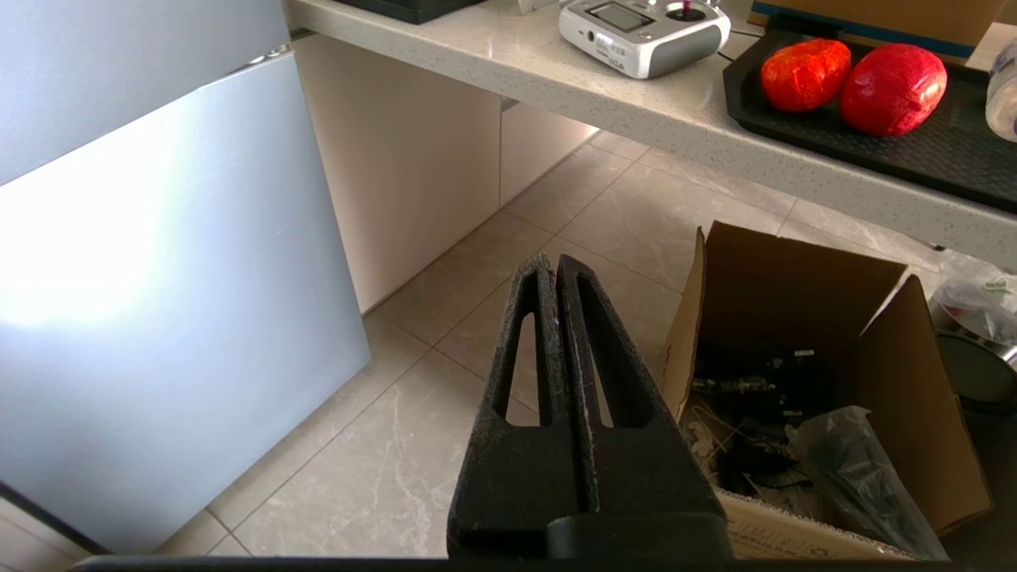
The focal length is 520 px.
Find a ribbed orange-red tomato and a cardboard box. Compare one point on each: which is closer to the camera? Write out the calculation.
Ribbed orange-red tomato: pixel (806, 68), depth ≈ 50.0 cm
Cardboard box: pixel (782, 291), depth ≈ 117.5 cm
Compare the depths: 50.0 < 117.5
Closer: ribbed orange-red tomato
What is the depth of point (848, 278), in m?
1.089
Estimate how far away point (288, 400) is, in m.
1.130
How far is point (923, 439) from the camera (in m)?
0.897
